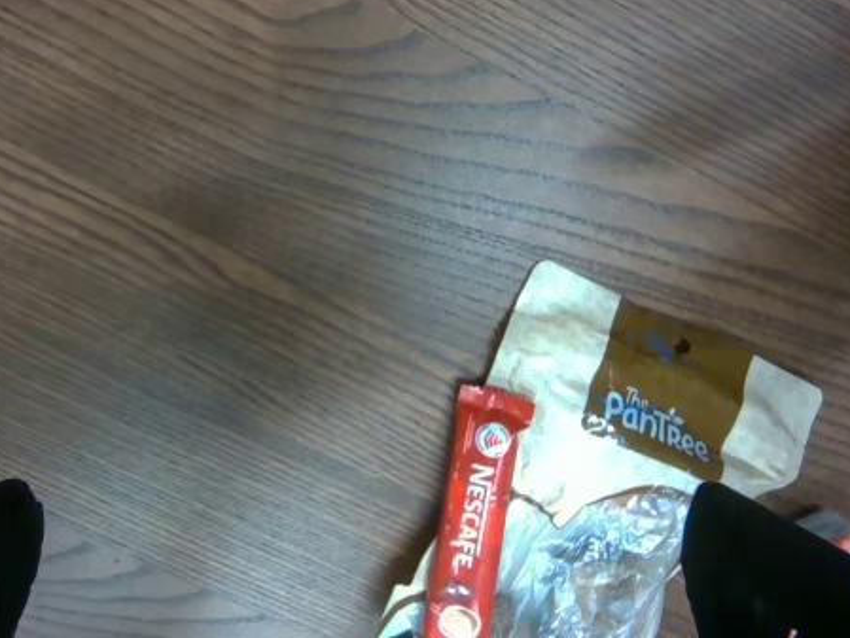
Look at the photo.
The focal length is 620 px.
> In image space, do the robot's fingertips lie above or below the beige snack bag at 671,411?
Below
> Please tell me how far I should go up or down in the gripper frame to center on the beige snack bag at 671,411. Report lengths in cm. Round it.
10 down
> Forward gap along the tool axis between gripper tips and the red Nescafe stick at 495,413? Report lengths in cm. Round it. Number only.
15
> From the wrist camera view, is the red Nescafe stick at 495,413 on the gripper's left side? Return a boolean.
False
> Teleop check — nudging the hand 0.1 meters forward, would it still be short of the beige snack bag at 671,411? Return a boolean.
True
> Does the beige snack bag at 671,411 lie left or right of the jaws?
right
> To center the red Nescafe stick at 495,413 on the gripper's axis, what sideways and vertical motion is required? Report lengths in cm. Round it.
6 to the right, 10 down
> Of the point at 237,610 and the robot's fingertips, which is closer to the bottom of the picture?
The point at 237,610
